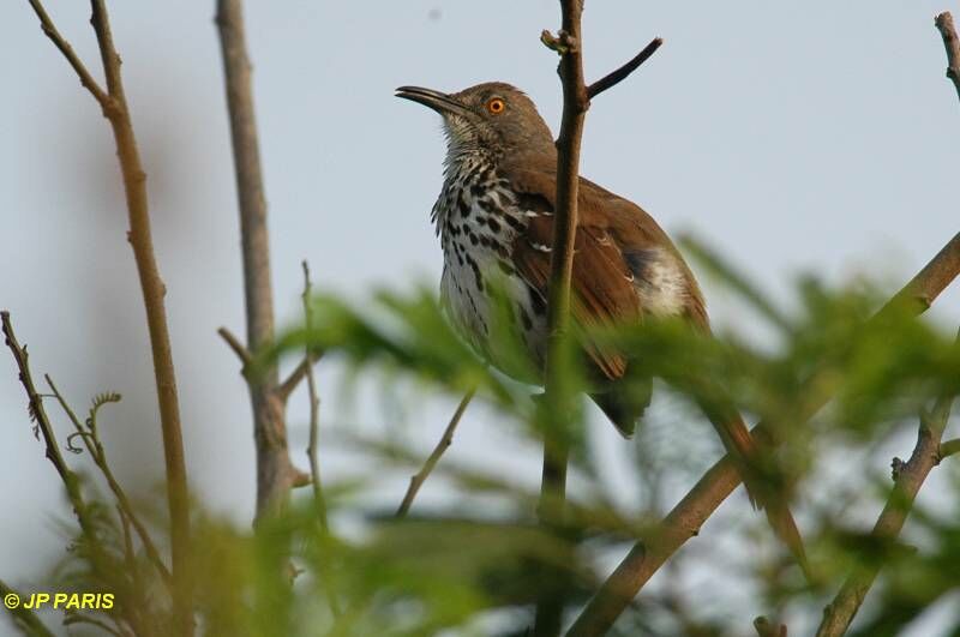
<question>Who's farther from the camera here, the surface at (x=899, y=546) or the long-billed thrasher?</question>
<answer>The long-billed thrasher</answer>
<question>Which one's nearer, the surface at (x=857, y=427) or the surface at (x=682, y=296)?</question>
<answer>The surface at (x=857, y=427)</answer>
<question>depth of the surface at (x=786, y=469)</question>
<answer>385 mm</answer>
<question>Estimate the distance that separates the surface at (x=786, y=469) and the long-billed thrasher at (x=519, y=252).</question>
<answer>379 mm</answer>
<question>What is the direct line distance between the surface at (x=682, y=296) and the surface at (x=899, y=546)?</question>
<answer>382 mm</answer>
